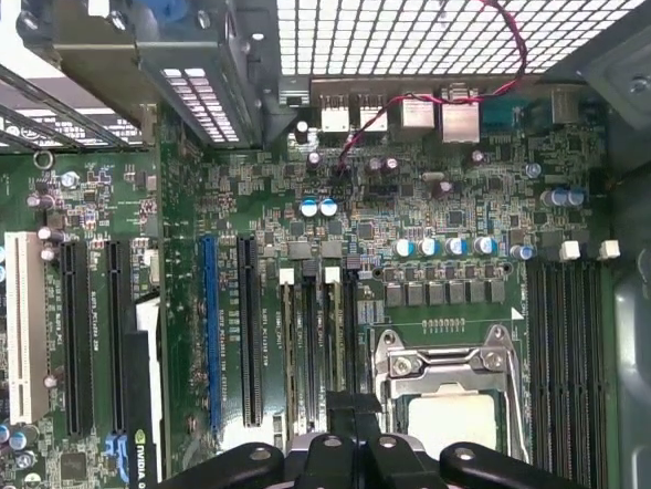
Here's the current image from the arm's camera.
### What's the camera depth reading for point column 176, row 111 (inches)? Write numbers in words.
Six inches.

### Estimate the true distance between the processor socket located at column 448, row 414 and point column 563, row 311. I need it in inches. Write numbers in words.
Three inches.

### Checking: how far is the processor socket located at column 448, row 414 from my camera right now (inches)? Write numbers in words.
Eight inches.

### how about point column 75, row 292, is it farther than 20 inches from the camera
No.

